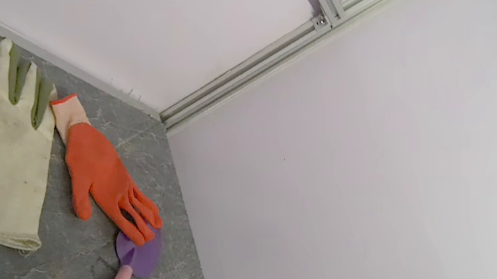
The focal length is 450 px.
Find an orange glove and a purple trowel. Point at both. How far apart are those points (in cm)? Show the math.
Orange glove: pixel (98, 173), depth ≈ 60.5 cm
Purple trowel: pixel (138, 259), depth ≈ 61.6 cm
Gap in the image plane ≈ 12.2 cm
Depth gap = 61.6 - 60.5 = 1.1 cm
Straight-line distance = √(gap in the image plane² + depth gap²) = √(12.2² + 1.1²) = 12.2 cm
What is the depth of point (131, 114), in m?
0.79
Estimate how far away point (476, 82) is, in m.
0.75
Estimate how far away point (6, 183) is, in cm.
47.8
